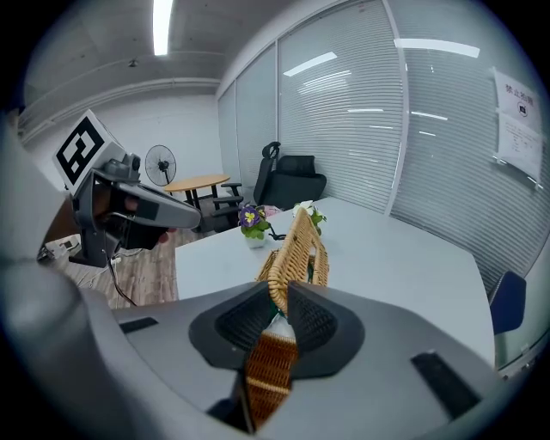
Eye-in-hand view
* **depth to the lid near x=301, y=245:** 0.152 meters
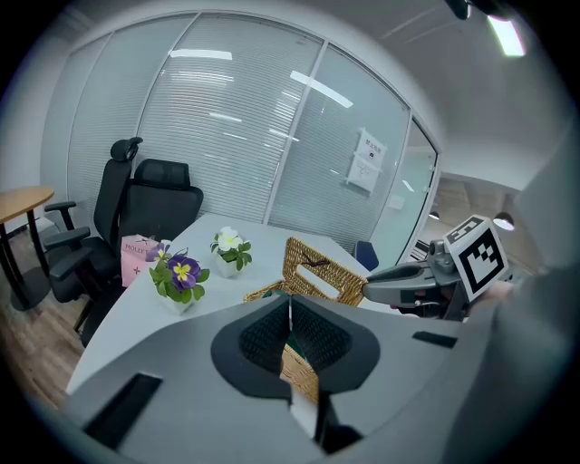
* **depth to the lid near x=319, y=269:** 0.238 meters
